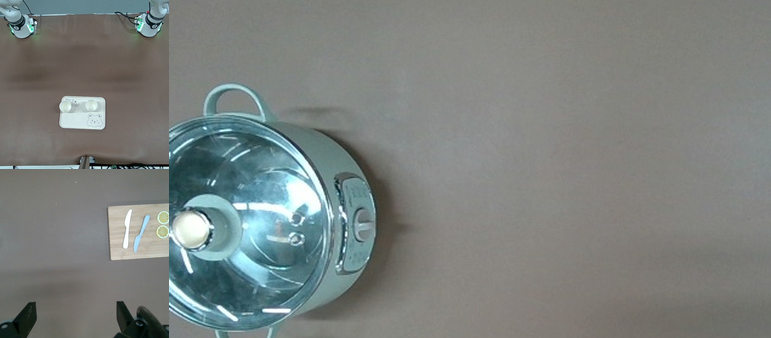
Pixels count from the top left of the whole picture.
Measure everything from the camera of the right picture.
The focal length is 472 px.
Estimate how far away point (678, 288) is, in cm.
63.5
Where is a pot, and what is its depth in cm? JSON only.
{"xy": [253, 230], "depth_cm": 60.2}
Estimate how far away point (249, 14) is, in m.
0.627
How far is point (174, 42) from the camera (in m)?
0.636
